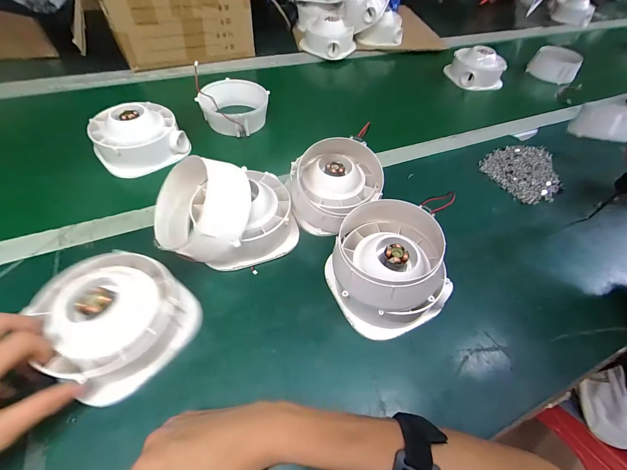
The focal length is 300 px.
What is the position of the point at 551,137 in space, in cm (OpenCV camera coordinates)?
(50.1, -20.6, 60.4)

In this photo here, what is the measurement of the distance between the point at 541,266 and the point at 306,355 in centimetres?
35.2

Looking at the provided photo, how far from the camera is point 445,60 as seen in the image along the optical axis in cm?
86.2

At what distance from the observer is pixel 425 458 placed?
0.743ft

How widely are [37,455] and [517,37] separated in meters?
1.516

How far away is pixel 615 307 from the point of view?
382 mm

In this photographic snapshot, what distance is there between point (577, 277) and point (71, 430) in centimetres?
61.4

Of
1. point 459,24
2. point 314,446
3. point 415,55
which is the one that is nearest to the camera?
point 314,446

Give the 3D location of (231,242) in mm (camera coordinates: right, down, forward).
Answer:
(-93, 9, 346)

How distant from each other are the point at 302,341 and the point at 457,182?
0.393 metres

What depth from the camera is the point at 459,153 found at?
0.569 meters

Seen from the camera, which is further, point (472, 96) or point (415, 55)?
point (415, 55)

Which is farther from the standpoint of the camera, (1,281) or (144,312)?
(1,281)

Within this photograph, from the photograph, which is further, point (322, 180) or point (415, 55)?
point (415, 55)

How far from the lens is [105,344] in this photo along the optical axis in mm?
284

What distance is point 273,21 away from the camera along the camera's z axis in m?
0.865

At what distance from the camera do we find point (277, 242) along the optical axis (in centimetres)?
40.7

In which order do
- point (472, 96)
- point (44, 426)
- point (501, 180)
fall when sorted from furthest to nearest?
point (472, 96)
point (501, 180)
point (44, 426)

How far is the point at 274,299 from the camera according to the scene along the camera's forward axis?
1.220ft

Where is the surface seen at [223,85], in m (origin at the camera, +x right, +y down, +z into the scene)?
(-0.172, -0.287, 0.580)

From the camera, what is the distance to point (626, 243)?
37.8 cm

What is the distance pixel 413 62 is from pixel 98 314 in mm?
1033

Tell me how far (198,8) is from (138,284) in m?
0.618
